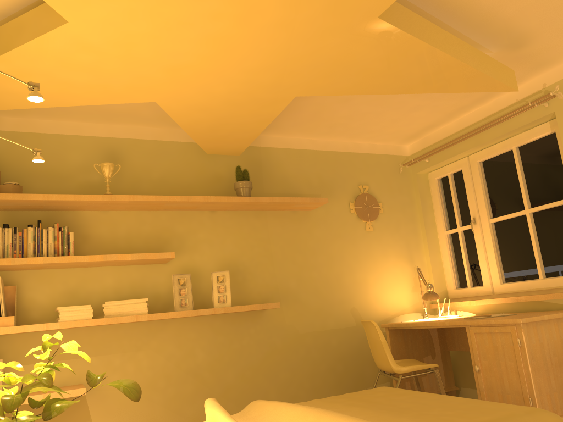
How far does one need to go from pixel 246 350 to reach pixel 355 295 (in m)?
1.10

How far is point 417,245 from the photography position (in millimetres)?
4643

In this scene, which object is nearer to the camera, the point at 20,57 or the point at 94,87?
the point at 20,57

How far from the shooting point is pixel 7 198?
2978 mm

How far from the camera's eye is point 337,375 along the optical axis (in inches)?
156

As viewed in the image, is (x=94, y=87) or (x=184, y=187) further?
(x=184, y=187)

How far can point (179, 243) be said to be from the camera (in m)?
3.67

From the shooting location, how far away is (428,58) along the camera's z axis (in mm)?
2629

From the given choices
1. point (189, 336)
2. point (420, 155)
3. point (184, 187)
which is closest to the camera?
point (189, 336)

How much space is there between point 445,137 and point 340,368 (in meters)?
2.25

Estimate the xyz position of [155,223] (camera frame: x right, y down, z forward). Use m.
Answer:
(-0.94, 0.10, 3.63)

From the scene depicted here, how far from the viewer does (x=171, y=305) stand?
11.6ft

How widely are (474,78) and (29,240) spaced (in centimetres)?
290

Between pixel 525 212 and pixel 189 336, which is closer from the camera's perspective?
pixel 189 336

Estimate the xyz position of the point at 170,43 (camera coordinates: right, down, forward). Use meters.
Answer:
(-0.51, -0.77, 2.24)

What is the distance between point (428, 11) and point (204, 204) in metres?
1.96

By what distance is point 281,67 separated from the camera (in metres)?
2.56

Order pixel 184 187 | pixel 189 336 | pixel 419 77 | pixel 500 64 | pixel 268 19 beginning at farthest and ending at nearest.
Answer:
1. pixel 184 187
2. pixel 189 336
3. pixel 500 64
4. pixel 419 77
5. pixel 268 19

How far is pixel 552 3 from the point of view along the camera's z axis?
2669mm

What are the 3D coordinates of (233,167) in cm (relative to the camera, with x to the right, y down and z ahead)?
(-40, -35, 401)

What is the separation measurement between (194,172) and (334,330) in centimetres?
173

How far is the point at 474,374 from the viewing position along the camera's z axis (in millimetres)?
3259

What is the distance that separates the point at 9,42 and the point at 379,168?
330 cm
